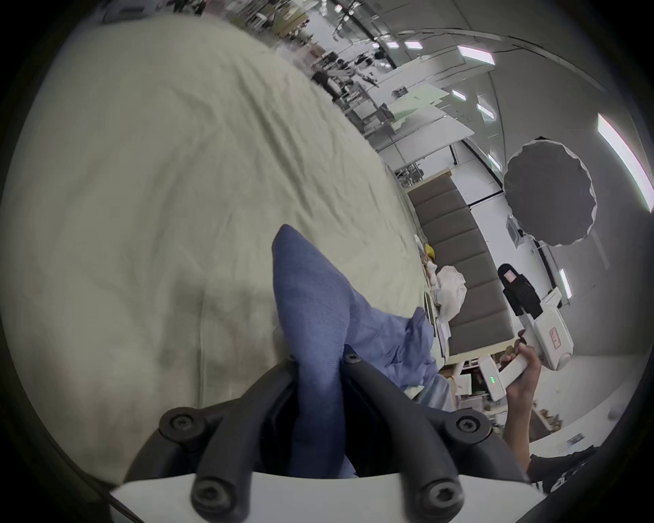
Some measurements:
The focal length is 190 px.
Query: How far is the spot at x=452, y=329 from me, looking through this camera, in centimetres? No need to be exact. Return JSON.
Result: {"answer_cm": 82}
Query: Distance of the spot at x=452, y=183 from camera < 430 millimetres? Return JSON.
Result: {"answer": false}
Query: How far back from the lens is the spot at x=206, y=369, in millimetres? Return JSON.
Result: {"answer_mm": 93}
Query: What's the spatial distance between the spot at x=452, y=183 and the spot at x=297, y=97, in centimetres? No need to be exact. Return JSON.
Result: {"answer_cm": 113}
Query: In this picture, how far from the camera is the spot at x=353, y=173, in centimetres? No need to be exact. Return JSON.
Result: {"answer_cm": 44}
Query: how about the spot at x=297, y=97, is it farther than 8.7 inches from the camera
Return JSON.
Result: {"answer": true}
